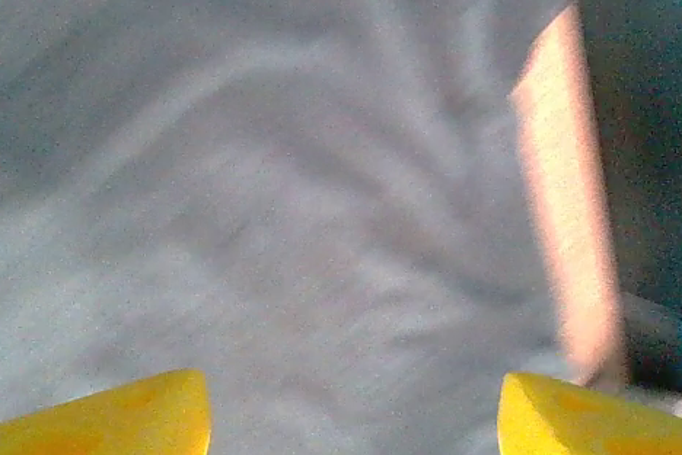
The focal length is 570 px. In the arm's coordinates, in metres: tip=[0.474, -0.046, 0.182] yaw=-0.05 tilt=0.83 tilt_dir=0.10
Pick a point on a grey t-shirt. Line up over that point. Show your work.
Grey t-shirt: at (197, 120)
Spot straight below the gripper: (19, 177)
Gap right in the picture ≈ 0.070 m
Gap up in the picture ≈ 0.008 m
Picture right, in the arm's axes = (cos(yaw), sin(yaw)) = (cos(-0.05), sin(-0.05)) = (0.999, -0.050)
Picture up, in the arm's axes = (-sin(yaw), cos(yaw)) = (0.050, 0.999)
Move = gap right * picture right + gap up * picture up = 0.070 * (0.999, -0.050) + 0.008 * (0.050, 0.999) = (0.070, 0.004) m
Target = tip + move = (0.474, -0.046) + (0.070, 0.004) = (0.544, -0.042) m
Distance to move = sqrt(0.070^2 + 0.004^2) = 0.070 m
Lined up before moving (within 0.02 m)? 0.070 >= 0.02, so no
